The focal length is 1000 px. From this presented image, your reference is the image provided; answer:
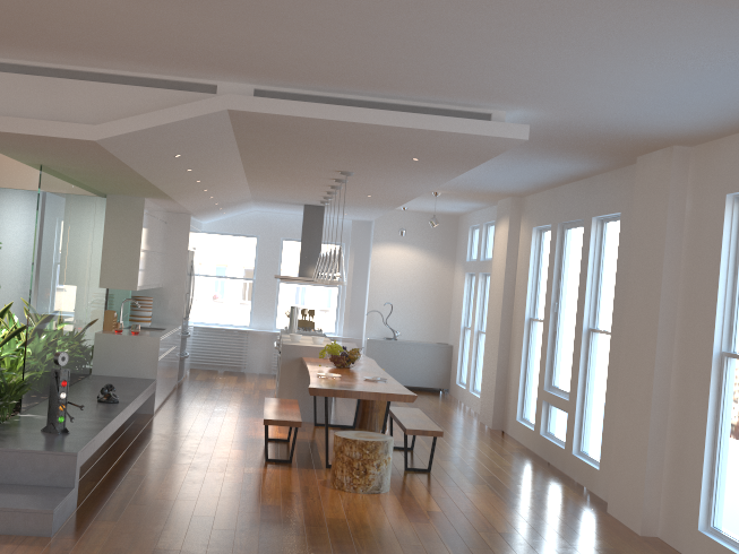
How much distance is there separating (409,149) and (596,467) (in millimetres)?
3255

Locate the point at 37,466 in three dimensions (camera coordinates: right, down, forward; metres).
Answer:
(-2.06, 1.18, 6.26)

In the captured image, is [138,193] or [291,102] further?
[138,193]

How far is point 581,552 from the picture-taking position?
632 cm

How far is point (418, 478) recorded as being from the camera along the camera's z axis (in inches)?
326

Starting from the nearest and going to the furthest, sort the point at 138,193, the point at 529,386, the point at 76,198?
the point at 76,198
the point at 138,193
the point at 529,386

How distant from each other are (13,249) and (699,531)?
793cm

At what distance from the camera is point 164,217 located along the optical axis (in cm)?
1256

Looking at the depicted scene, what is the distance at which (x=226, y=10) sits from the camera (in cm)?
434

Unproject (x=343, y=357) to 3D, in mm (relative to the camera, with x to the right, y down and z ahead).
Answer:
(-256, 797, 9887)

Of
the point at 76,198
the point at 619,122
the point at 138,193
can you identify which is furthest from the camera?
the point at 138,193

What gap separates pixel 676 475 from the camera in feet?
21.9

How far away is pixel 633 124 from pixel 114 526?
13.2 feet

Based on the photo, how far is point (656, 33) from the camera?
4091 mm

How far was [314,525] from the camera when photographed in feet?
21.2

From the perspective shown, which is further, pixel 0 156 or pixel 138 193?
pixel 0 156

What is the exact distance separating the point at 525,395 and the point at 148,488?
16.6ft

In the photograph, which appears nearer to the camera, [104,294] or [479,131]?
[479,131]

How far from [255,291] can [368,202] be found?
14.0 feet

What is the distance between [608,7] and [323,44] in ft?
4.99

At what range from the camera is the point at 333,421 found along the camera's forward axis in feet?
36.7

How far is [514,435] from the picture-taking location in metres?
11.0

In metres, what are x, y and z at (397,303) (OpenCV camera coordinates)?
(0.44, 0.41, 15.43)
